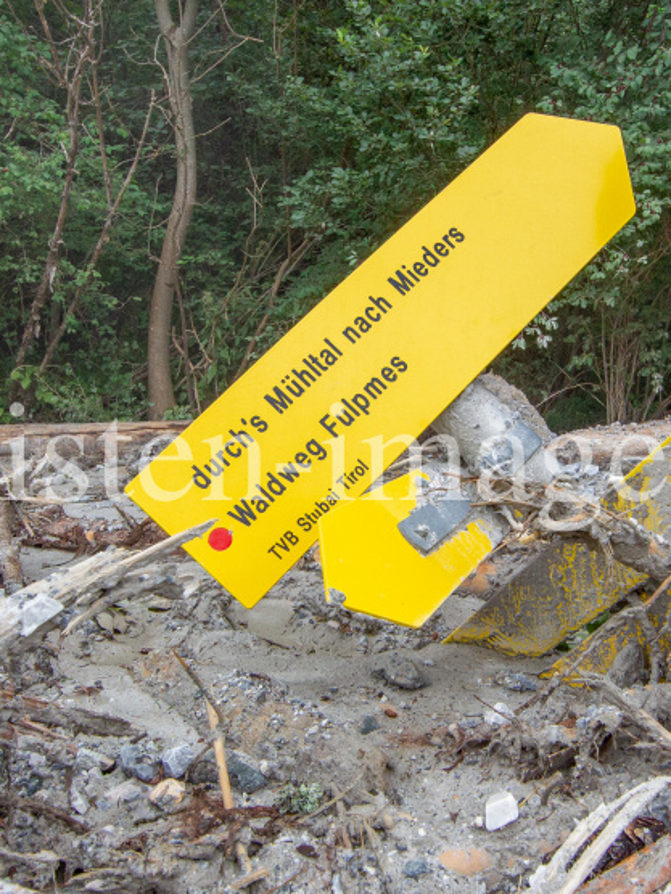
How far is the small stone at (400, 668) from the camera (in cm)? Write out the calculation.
Endpoints: (375, 658), (428, 684)
Physical size ≈ 21.8 cm
Size in the image = sqrt((428 - 375)^2 + (684 - 658)^2) = 59 px
Focal length ≈ 790 px
Depth = focal length * physical size / size in the image = 790 * 21.8 / 59 = 291.9 cm
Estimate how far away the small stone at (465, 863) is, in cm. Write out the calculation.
Endpoints: (439, 862), (493, 861)
Physical size ≈ 12.8 cm
Size in the image = sqrt((493 - 439)^2 + (862 - 861)^2) = 54 px
Depth = focal length * physical size / size in the image = 790 * 12.8 / 54 = 187.3 cm
